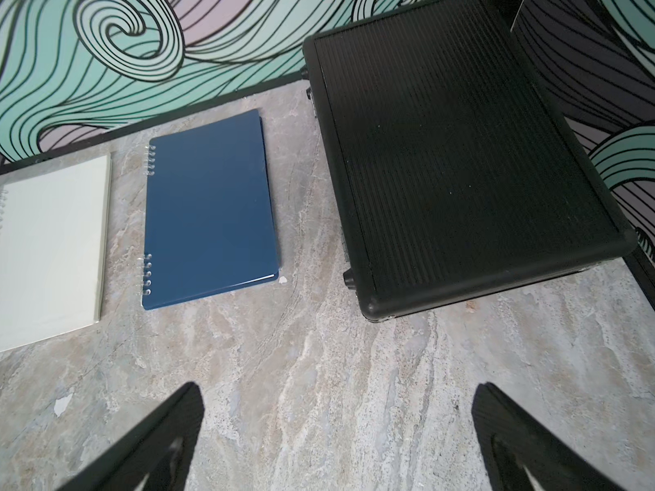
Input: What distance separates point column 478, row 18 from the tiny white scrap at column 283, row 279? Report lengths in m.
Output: 0.323
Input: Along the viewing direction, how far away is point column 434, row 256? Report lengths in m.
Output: 0.219
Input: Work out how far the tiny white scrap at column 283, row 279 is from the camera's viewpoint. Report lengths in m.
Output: 0.295
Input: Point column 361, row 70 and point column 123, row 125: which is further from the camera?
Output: point column 123, row 125
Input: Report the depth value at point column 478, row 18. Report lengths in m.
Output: 0.279
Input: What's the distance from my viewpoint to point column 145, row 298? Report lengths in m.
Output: 0.304
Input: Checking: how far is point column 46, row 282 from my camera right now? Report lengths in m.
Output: 0.321
